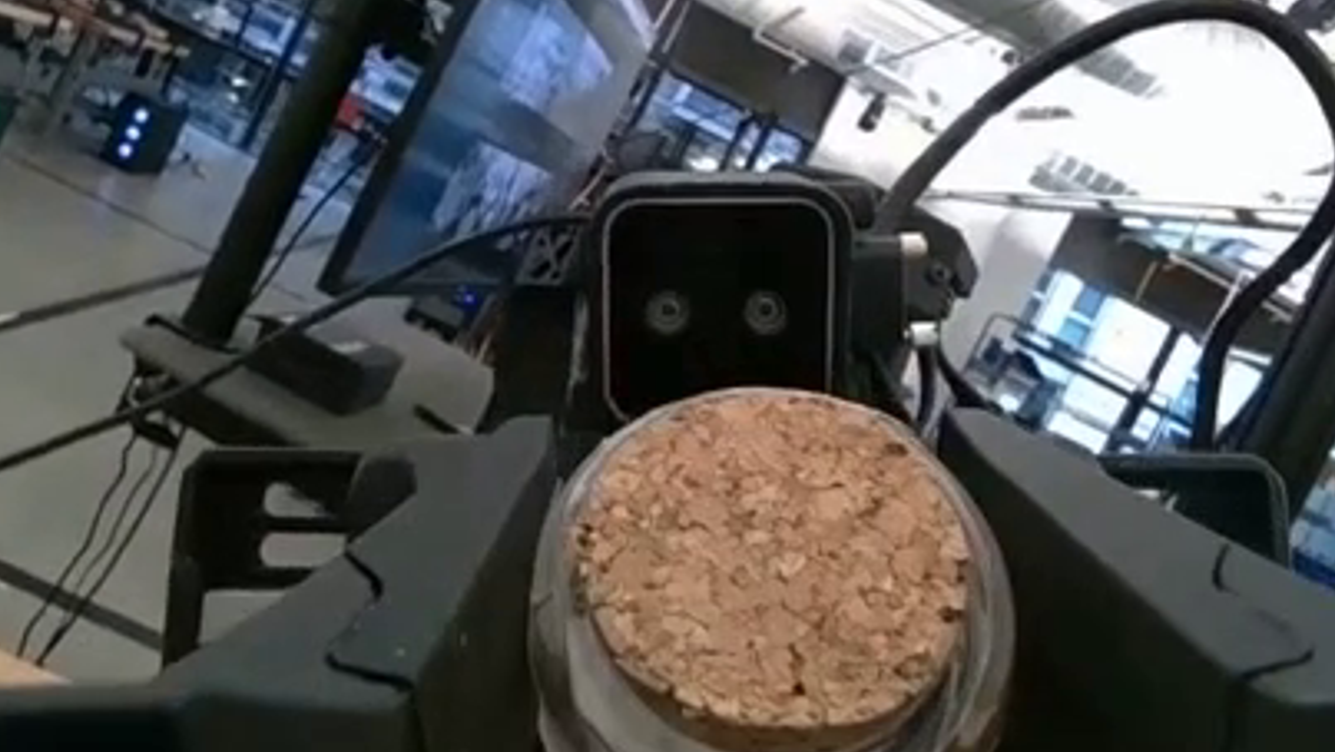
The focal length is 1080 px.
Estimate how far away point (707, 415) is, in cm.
9.0
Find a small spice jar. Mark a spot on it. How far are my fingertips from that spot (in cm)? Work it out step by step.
Where the fingertips would meet: at (737, 450), depth ≈ 11.0 cm
Small spice jar: at (773, 594), depth ≈ 7.9 cm
Ahead = object depth - fingertip depth = 7.9 - 11.0 = -3.1 cm
Right of the fingertips ≈ 0.0 cm
Down from the fingertips ≈ 0.5 cm
Straight-line distance = √(ahead² + right² + down²) = √((-3.1)² + 0.0² + 0.5²) = 3.1 cm
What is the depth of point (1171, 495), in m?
0.189
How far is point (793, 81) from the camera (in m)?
5.409
